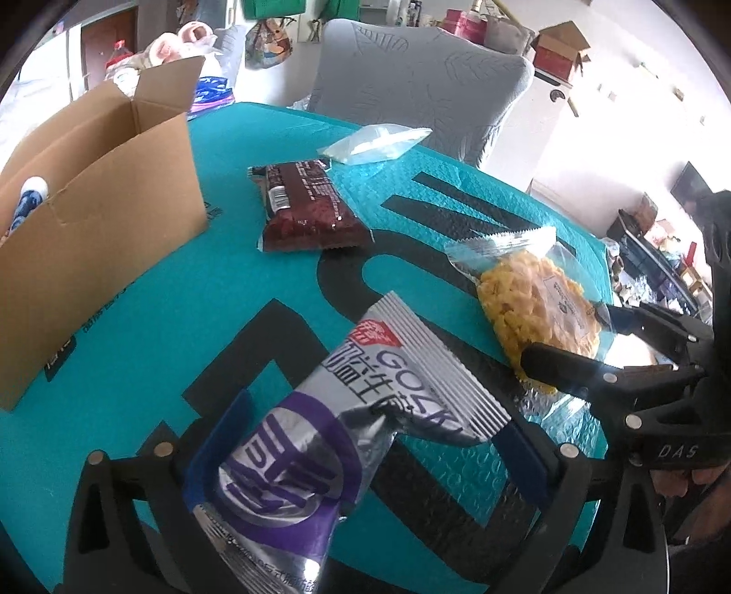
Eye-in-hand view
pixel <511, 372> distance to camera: 13.5 centimetres.
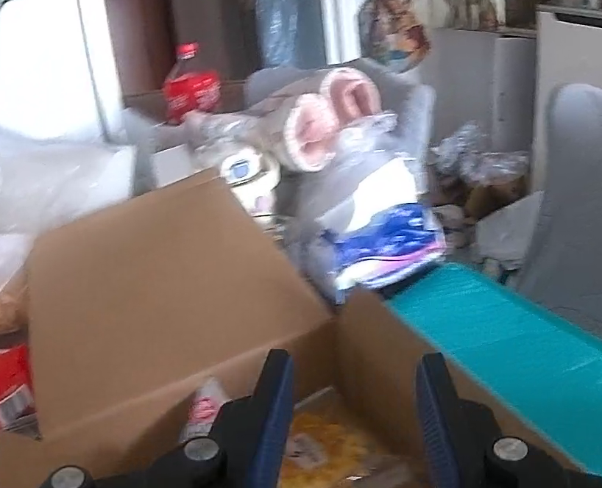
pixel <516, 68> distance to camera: 170.1 centimetres.
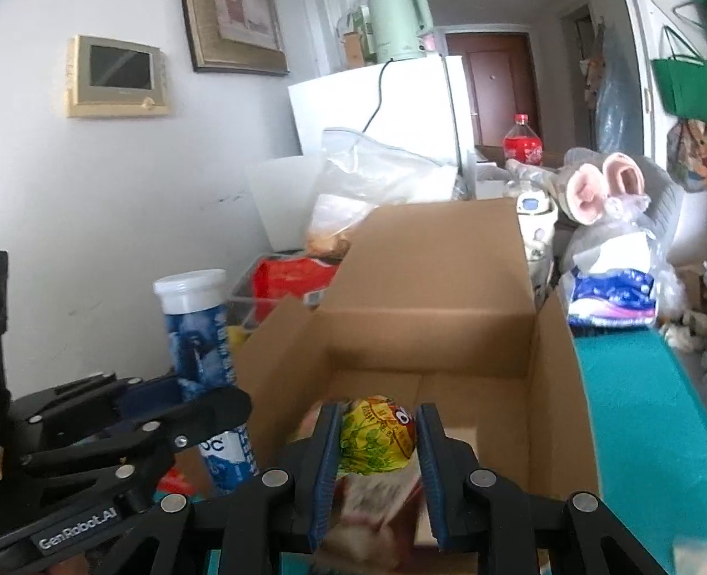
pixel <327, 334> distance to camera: 38.5 centimetres.
